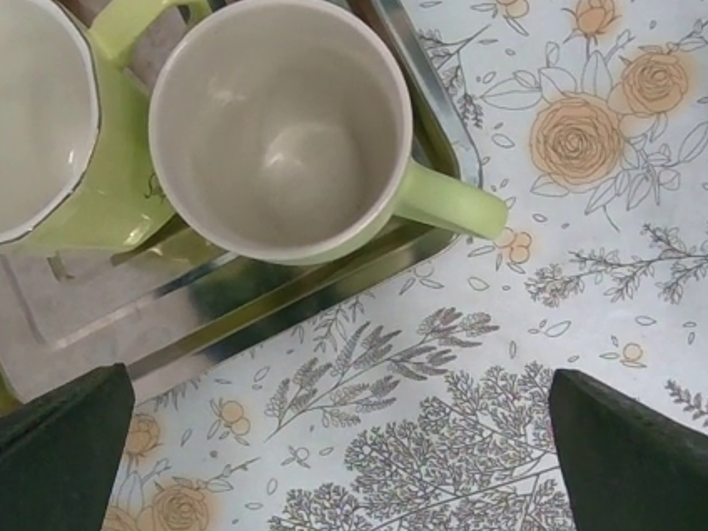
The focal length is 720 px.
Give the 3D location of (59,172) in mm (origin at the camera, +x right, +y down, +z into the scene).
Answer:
(-131, -41, 318)

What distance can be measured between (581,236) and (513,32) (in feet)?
0.31

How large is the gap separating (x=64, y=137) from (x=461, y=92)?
175 millimetres

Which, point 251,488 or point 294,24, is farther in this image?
point 251,488

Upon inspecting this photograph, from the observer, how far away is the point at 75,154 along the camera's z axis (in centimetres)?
31.8

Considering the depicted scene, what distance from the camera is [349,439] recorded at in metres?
0.31

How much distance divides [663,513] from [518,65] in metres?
0.25

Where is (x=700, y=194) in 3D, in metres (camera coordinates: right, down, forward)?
(0.145, -0.030, 0.303)

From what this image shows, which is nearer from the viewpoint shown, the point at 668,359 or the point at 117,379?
the point at 117,379

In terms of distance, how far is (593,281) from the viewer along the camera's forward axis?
0.30m

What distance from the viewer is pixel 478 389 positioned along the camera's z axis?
30.8 cm

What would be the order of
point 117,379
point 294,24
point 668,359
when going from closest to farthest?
point 117,379 < point 294,24 < point 668,359

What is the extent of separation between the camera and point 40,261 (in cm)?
33.4

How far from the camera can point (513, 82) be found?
1.035 feet

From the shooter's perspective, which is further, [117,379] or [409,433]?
[409,433]

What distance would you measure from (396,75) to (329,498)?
0.19 meters

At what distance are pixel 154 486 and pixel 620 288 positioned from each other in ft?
0.73

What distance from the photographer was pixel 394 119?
0.23 m

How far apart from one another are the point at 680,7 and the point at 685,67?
0.086 feet

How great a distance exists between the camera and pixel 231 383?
1.051 feet

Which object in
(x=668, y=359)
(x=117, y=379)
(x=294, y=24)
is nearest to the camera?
(x=117, y=379)

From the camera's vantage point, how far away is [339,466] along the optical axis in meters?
0.31

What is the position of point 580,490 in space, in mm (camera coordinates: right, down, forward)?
(42, 41, 131)
